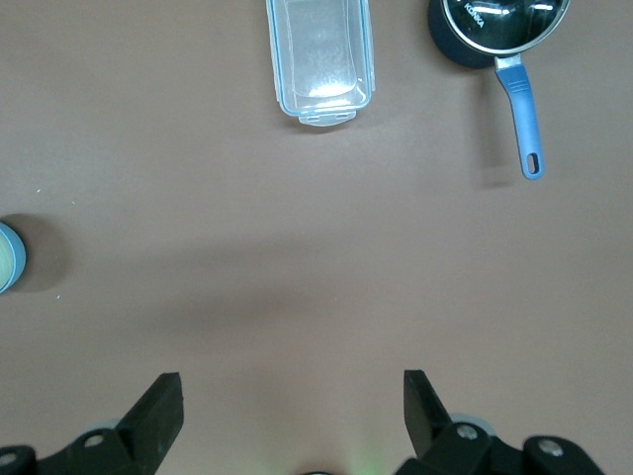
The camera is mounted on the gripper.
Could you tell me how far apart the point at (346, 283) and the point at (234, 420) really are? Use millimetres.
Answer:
324 mm
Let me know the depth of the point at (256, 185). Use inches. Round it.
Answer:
I'd estimate 25 in.
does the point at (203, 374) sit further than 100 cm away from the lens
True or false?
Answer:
false
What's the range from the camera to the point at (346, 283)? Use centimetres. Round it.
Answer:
The point at (346, 283) sits about 65 cm away.
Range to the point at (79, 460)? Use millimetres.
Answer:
Around 96 mm.
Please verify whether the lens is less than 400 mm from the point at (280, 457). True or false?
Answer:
false
